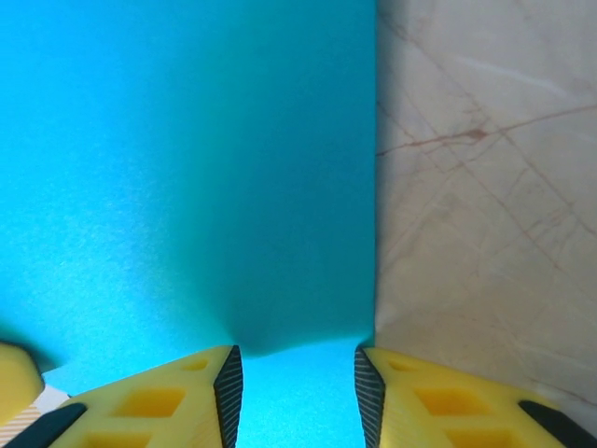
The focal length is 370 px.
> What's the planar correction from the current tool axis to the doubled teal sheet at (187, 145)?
The gripper should go 24 mm left and 54 mm up.
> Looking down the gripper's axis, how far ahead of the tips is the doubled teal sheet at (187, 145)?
Around 9 mm forward.
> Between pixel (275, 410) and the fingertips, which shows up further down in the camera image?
Pixel (275, 410) is further down in the camera image.
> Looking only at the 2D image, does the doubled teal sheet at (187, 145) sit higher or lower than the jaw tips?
The doubled teal sheet at (187, 145) is higher in the 2D image.
